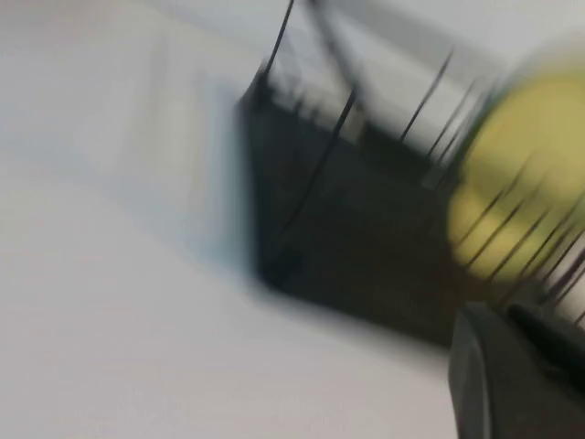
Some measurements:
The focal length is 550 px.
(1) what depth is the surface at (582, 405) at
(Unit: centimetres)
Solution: 7.2 cm from the camera.
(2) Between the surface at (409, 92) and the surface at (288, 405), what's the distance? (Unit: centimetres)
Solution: Somewhere around 57.9 cm.
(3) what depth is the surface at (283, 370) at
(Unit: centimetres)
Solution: Depth: 33.3 cm.
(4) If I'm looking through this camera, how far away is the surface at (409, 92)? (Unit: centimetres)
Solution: 78.3 cm or so.
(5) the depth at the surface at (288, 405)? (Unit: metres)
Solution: 0.312 m or so.
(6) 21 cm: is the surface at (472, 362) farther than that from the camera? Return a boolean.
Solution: false
